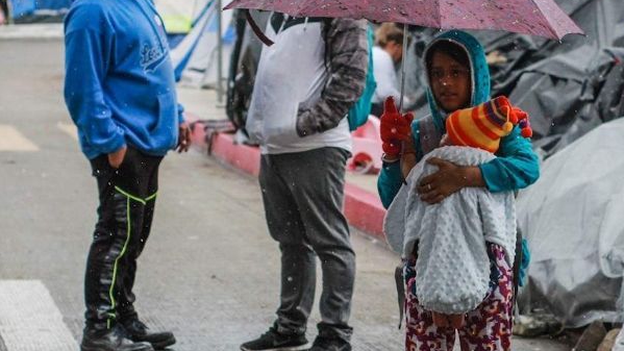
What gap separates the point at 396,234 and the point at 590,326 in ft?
7.58

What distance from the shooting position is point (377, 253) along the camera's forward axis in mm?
9173

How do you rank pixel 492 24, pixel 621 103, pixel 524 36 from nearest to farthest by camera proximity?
1. pixel 492 24
2. pixel 621 103
3. pixel 524 36

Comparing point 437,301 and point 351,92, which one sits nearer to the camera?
point 437,301

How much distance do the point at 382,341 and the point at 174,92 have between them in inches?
64.3

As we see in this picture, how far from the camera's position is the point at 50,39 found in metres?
32.2

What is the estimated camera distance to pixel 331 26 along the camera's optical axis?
5839 mm

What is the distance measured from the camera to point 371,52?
6048 mm

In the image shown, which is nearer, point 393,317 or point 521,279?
point 521,279

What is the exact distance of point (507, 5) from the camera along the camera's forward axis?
405cm

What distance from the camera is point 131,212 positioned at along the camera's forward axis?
5.92m

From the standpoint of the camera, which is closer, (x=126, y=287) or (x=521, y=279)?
(x=521, y=279)

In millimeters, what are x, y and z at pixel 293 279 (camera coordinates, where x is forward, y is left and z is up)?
(6213, 86, -480)

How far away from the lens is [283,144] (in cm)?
592

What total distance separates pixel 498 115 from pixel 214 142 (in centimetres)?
1087

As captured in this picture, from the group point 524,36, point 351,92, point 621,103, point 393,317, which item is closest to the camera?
point 351,92

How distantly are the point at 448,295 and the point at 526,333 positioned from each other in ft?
9.45

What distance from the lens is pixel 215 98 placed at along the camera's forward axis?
1982 cm

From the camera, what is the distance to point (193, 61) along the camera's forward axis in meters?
22.1

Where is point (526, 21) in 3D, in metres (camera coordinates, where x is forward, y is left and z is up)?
(4.02, -0.64, 0.46)

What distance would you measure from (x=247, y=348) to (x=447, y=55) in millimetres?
2503

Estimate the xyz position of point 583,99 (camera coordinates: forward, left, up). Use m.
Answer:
(9.85, -1.99, 0.56)

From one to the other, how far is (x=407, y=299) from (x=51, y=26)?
3073 cm
